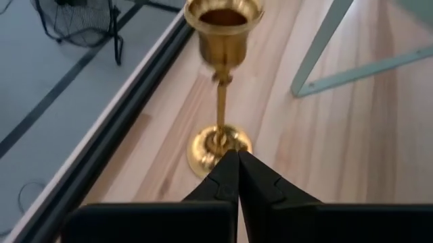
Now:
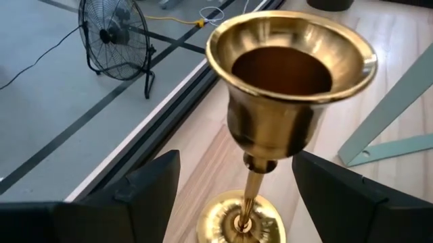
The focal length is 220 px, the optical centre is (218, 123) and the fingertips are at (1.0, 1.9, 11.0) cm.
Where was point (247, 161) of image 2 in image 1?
[214, 78]
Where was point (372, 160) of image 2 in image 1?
[315, 91]
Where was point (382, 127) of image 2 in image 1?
[315, 61]
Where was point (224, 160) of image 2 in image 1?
[202, 101]
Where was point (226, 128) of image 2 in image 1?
[201, 76]
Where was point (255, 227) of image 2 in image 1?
[229, 142]
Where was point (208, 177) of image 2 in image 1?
[190, 116]
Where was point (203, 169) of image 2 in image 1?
[186, 112]
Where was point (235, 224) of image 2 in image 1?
[214, 141]
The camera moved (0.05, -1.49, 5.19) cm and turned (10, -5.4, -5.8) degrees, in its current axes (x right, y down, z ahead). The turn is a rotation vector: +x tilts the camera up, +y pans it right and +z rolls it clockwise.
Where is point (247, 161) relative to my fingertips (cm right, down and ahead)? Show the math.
In image 1: (214, 78)
Lens distortion: small
Without the rotation = (214, 78) rotated by (-10, 5.4, 5.8) degrees = (237, 118)
Shift in y = 118 - 161 = -43 px
Pixels from centre = 118 - 123 = -5 px
Depth = (focal length * move down - pixels from centre * move ahead) / shift = (220 * (-1.49) - (-5) * 5.19) / (-43) = (-327.8 - (-25.95)) / (-43) = -301.85 / (-43) = 7.0 cm
Right of the camera = (x - centre x) * depth / focal length = (247 - 218) * 7.0 / 220 = 0.9 cm
Down from the camera = (y - centre y) * depth / focal length = (161 - 123) * 7.0 / 220 = 1.2 cm
Offset = (right, down, depth) - fingertips = (0.9, 1.2, 7.0) - (1.0, 1.9, 11.0) = (-0.1, -0.7, -4.0) cm
Would closing now pinch that exact spot? no
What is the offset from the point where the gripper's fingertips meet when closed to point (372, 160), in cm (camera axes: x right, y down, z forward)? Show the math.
In image 1: (315, 91)
Lens distortion: small
Without the rotation = (315, 91) rotated by (-10, 5.4, 5.8) degrees = (341, 140)
Shift in x = 341 - 372 = -31 px
Pixels from centre = 341 - 218 = 123 px
Depth = (focal length * move right - pixels from centre * move ahead) / shift = (220 * 0.05 - 123 * 5.19) / (-31) = (11 - 638.37) / (-31) = -627.37 / (-31) = 20.2 cm
Right of the camera: about 14.4 cm
Down from the camera: about 3.5 cm
Offset = (right, down, depth) - fingertips = (14.4, 3.5, 20.2) - (1.0, 1.9, 11.0) = (13.4, 1.6, 9.2) cm
Would closing now pinch that exact spot? no
